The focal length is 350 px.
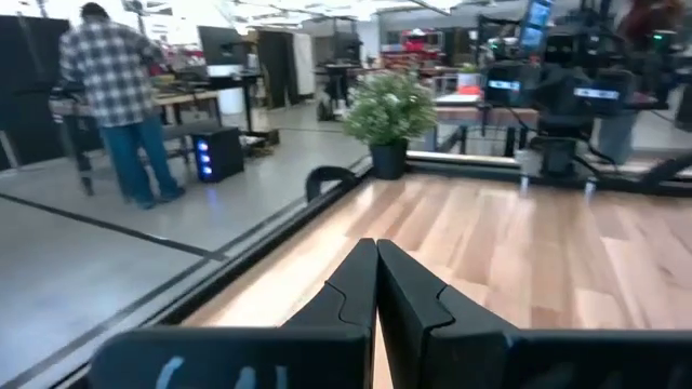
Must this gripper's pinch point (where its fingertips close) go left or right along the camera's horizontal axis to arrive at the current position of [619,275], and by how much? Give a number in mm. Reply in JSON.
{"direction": "right", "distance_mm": 300}

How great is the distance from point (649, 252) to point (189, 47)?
4.963m

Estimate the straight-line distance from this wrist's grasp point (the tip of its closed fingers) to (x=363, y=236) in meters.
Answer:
0.410

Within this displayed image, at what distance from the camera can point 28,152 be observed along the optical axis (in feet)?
11.817

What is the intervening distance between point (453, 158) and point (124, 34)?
2671 millimetres

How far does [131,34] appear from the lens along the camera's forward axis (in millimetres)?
2492

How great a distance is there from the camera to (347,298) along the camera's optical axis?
67 mm

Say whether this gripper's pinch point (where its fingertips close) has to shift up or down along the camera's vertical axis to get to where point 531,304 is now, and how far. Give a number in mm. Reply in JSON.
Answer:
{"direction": "down", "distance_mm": 91}

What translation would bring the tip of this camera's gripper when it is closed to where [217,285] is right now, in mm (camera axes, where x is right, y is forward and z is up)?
(-159, 288, -82)

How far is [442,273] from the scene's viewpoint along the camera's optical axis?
41.8cm

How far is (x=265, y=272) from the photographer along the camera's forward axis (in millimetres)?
436

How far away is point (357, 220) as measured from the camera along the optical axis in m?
0.568

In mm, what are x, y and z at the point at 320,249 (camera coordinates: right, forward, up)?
(-39, 488, -72)

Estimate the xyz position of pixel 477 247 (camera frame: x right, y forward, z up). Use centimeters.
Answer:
(17.3, 46.9, -6.8)

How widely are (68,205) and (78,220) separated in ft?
1.552

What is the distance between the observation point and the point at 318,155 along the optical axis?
4.472m

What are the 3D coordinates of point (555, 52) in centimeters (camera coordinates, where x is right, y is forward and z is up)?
(30.2, 50.6, 21.2)

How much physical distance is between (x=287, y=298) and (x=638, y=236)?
0.478 metres

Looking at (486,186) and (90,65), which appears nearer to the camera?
(486,186)

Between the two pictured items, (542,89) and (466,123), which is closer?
(542,89)

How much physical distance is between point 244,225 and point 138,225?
855mm

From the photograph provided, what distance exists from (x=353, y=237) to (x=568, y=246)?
0.290m

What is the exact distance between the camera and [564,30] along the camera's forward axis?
1.632ft

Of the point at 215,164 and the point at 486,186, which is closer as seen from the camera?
the point at 486,186

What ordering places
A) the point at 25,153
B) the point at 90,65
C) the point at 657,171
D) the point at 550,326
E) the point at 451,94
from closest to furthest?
the point at 550,326 → the point at 657,171 → the point at 451,94 → the point at 90,65 → the point at 25,153

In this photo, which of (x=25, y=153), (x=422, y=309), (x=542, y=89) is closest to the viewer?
(x=422, y=309)

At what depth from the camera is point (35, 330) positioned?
5.365 ft
